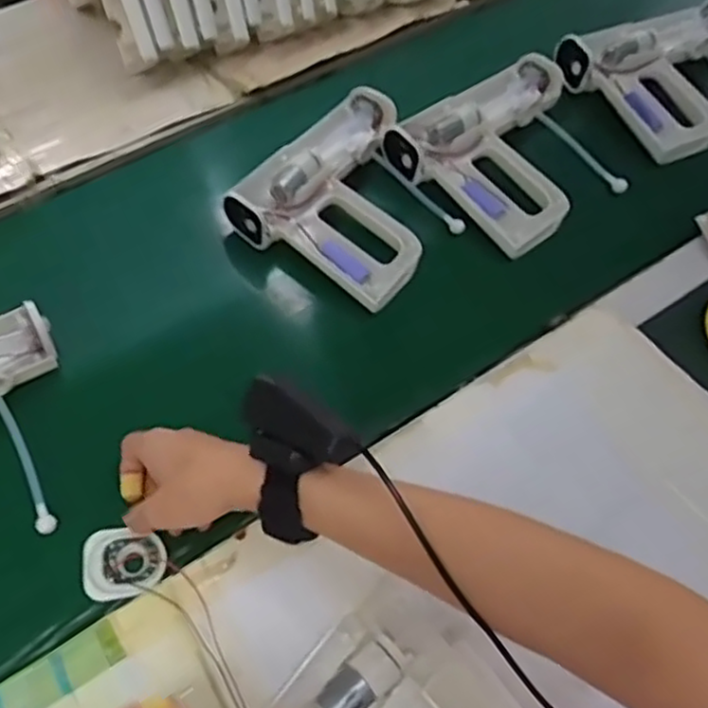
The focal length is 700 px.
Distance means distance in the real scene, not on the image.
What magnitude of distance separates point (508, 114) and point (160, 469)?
1.786 feet

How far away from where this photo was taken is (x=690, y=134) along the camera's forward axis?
31.32 inches

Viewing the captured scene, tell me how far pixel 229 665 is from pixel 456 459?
23.4 centimetres

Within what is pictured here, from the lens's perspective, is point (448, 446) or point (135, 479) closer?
point (135, 479)

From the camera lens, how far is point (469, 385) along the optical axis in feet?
1.96

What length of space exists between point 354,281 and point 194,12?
0.41 m

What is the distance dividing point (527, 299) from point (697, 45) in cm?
44.1

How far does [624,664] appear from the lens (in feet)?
1.15

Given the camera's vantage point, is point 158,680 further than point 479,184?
No

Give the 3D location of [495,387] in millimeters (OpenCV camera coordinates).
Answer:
(110, 26, 599)

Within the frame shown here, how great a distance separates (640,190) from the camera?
2.482 feet

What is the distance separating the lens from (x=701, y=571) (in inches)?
21.54

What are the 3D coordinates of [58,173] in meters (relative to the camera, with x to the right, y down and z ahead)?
(-0.311, -0.189, 0.688)

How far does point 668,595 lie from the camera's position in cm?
35.3

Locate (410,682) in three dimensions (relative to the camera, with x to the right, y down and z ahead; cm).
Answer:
(3.0, 19.8, 44.6)

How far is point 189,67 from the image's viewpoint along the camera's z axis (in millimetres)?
820

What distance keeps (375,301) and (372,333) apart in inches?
2.58

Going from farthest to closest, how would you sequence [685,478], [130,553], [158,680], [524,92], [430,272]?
[524,92]
[430,272]
[685,478]
[130,553]
[158,680]

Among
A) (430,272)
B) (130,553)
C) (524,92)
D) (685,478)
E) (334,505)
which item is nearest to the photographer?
(334,505)

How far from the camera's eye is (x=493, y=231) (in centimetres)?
68.6

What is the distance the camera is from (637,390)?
60.0cm

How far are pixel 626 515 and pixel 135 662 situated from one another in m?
0.37

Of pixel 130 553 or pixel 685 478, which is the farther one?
pixel 685 478
